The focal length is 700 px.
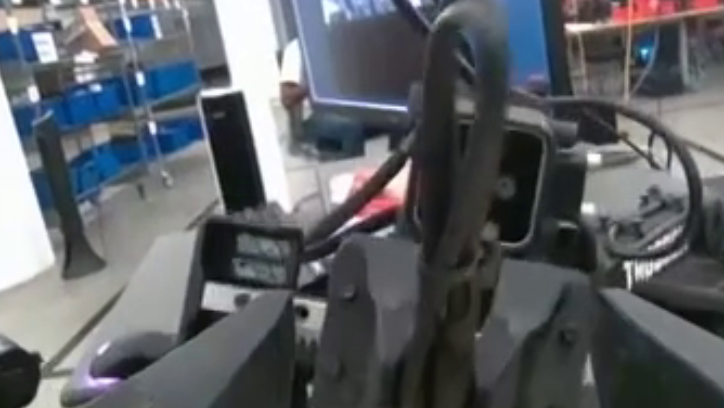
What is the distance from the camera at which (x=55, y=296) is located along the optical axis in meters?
3.526

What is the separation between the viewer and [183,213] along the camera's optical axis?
4.442 m

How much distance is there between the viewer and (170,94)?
484.5cm

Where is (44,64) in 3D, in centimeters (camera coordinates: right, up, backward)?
(-190.5, 84.1, -422.8)

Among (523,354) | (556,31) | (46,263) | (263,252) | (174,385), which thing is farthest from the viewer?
(46,263)

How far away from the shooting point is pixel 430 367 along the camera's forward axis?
0.153m

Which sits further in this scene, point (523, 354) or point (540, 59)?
point (540, 59)

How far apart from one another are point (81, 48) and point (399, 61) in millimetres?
4073

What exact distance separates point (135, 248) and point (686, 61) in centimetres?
369.2

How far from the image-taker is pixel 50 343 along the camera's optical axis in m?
2.960

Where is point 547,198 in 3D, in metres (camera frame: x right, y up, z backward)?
(0.065, 0.002, -0.245)

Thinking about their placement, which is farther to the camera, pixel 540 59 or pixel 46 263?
pixel 46 263

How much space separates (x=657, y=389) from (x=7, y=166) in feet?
13.414

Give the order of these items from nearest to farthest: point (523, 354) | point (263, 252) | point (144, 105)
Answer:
point (523, 354) → point (263, 252) → point (144, 105)

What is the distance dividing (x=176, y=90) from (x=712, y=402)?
503.2cm

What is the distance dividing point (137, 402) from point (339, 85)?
99.8 cm

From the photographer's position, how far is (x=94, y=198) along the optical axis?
14.993ft

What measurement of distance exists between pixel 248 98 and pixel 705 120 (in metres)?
4.403

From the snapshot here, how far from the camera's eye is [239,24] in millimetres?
4636

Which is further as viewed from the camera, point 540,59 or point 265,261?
point 540,59

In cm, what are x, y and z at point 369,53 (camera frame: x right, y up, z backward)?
(1.1, 19.9, -92.2)

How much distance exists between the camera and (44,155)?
380.5 cm

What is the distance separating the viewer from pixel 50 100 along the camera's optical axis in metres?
4.269
